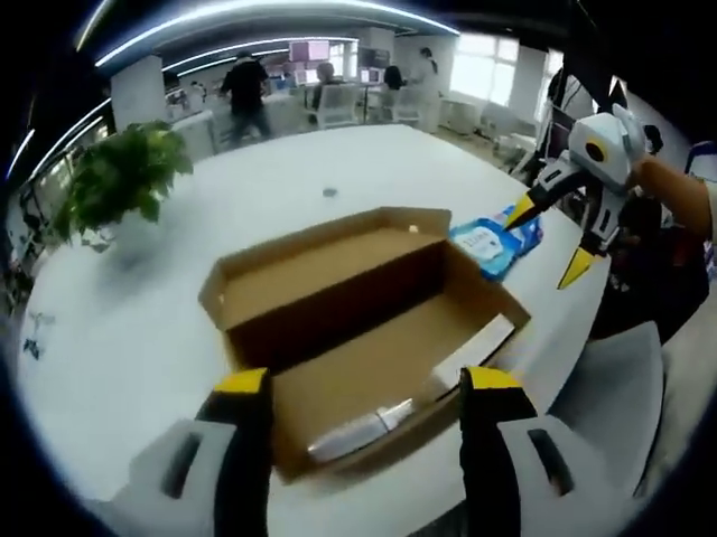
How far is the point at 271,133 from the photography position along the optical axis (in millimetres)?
2335

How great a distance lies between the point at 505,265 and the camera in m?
0.36

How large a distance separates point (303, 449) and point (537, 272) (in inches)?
19.58

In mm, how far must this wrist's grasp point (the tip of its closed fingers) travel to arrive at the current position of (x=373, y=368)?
155

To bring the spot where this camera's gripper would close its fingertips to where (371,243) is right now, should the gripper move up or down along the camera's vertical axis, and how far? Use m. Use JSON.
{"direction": "up", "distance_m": 0.085}

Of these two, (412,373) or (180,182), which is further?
(180,182)

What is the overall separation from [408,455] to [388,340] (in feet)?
0.49

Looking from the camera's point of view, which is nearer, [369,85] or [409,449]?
[409,449]

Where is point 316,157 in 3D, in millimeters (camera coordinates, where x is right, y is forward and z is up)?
(-164, 700, 355)

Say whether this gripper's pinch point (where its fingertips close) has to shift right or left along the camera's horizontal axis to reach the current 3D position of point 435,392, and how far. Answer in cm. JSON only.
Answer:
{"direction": "right", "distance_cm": 8.3}

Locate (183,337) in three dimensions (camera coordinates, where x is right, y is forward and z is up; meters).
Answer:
(-0.270, 0.259, -0.104)

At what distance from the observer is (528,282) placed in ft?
1.23

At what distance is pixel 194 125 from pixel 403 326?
3.07 m

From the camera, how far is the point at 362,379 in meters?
0.25

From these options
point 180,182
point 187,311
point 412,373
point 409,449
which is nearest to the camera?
point 409,449

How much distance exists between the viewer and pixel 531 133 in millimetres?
3045

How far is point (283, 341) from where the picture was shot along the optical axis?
241 mm

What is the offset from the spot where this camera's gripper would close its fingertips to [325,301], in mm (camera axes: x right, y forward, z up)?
(-41, 120, 14)

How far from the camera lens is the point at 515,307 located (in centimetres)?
23.3

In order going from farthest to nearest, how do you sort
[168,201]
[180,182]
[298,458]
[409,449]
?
[180,182] > [168,201] > [409,449] > [298,458]

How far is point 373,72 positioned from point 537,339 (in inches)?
157.52

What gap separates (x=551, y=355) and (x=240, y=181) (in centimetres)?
81.8

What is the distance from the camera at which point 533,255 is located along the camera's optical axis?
1.411 feet

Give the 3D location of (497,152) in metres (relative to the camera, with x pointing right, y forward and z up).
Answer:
(1.433, 2.085, 1.245)

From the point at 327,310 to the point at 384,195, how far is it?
37.0 centimetres

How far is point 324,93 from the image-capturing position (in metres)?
1.93

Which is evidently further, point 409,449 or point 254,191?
point 254,191
